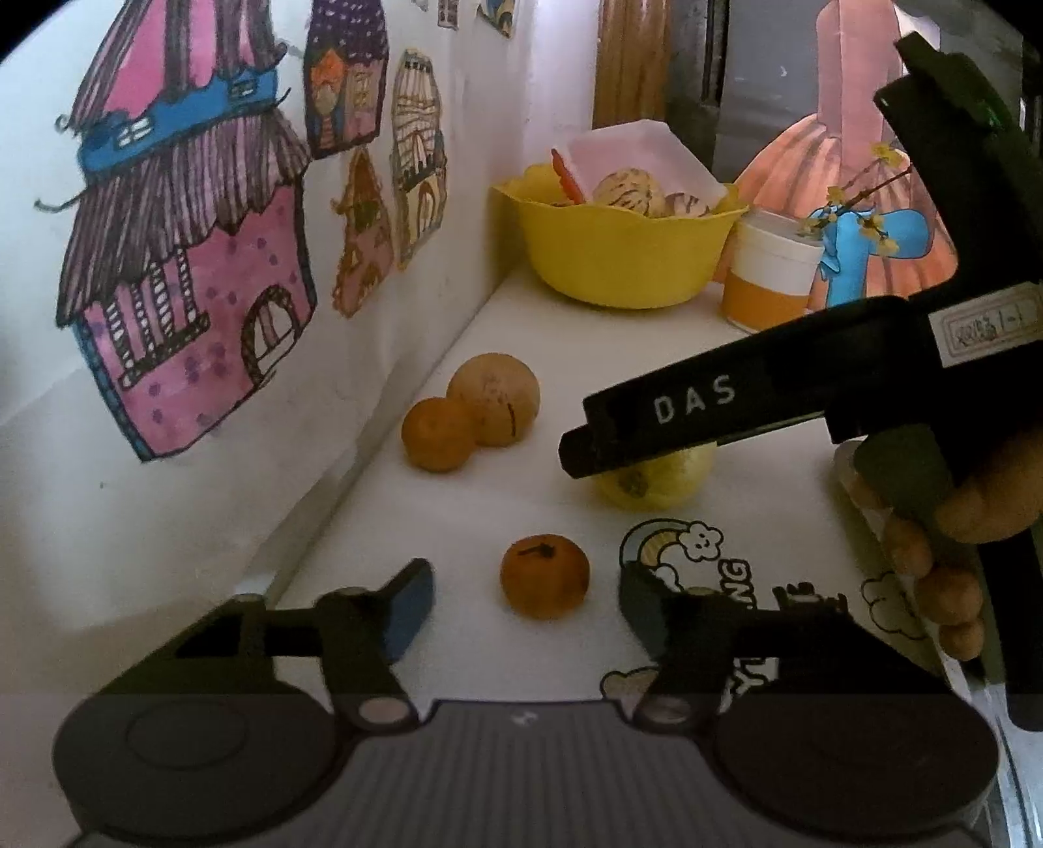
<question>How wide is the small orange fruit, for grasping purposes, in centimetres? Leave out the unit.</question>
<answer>3.0</answer>
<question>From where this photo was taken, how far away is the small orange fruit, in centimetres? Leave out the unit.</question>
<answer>15.1</answer>
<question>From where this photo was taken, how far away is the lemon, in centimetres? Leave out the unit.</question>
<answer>17.6</answer>
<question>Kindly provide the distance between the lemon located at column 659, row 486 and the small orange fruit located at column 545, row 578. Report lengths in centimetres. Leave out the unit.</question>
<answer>5.8</answer>
